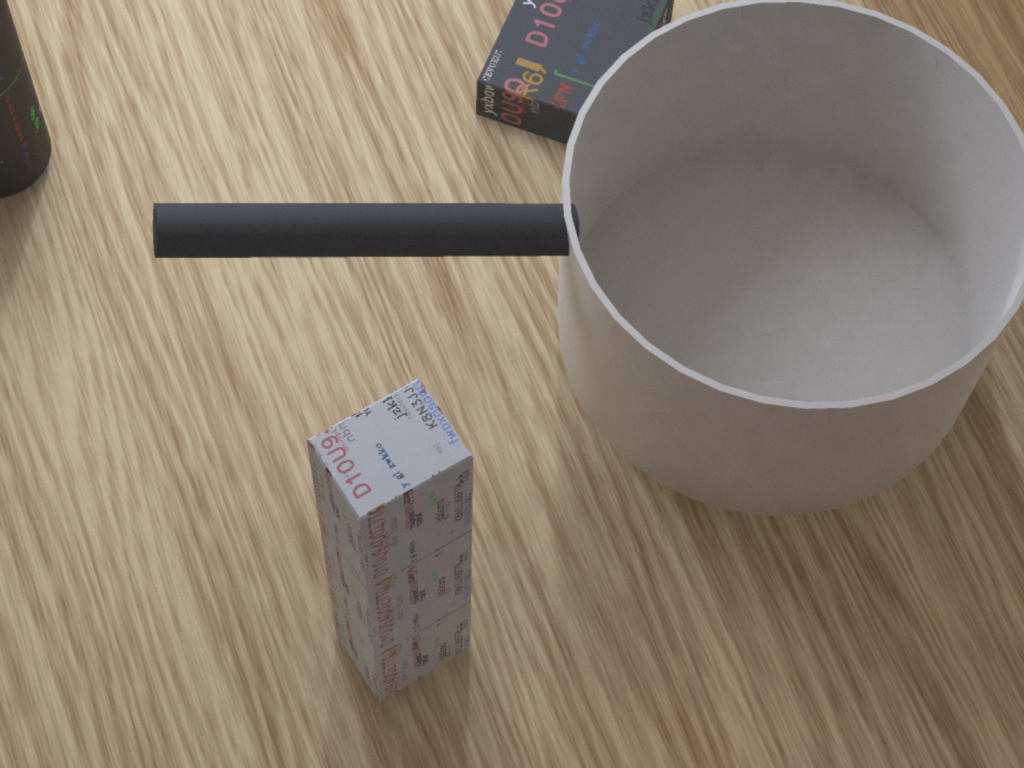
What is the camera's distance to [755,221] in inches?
39.31

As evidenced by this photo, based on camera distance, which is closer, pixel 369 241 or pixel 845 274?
pixel 369 241

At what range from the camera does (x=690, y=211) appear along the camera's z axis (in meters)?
1.00

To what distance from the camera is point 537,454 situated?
0.95 meters

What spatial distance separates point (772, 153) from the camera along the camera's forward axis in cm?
101.6

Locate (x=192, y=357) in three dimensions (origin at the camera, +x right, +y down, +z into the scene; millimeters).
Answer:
(-146, -12, 964)

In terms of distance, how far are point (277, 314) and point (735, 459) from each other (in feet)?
0.75

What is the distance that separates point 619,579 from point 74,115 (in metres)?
0.35

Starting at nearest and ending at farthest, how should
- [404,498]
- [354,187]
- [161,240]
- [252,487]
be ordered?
[404,498] < [161,240] < [252,487] < [354,187]

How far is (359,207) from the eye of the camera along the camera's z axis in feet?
2.79

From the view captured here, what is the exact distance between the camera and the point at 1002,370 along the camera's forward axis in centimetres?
97.1

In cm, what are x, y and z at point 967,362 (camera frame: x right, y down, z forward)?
(18.2, -0.9, 84.2)

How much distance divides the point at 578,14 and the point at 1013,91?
115.9cm

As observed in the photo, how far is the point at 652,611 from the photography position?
0.91 m

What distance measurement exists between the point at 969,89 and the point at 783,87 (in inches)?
3.79

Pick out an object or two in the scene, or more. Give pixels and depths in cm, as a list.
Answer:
- pot (743, 249): 99.1 cm

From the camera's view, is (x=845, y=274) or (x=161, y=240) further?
(x=845, y=274)

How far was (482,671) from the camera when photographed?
90.0cm
